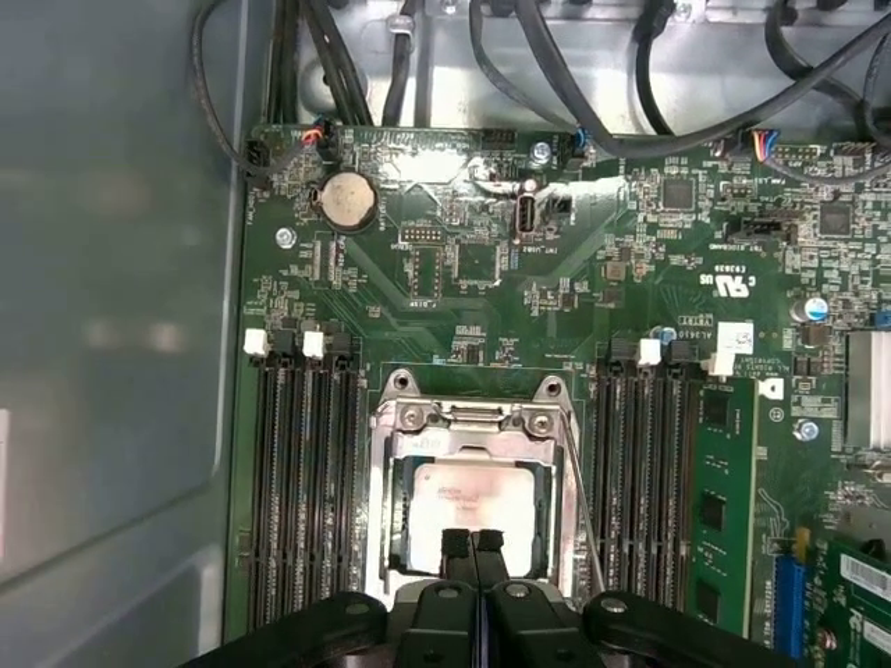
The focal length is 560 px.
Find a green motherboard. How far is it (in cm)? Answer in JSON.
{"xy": [719, 472], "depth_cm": 18.0}
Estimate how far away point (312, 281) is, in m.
0.21
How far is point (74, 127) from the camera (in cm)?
12.0
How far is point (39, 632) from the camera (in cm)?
11.7
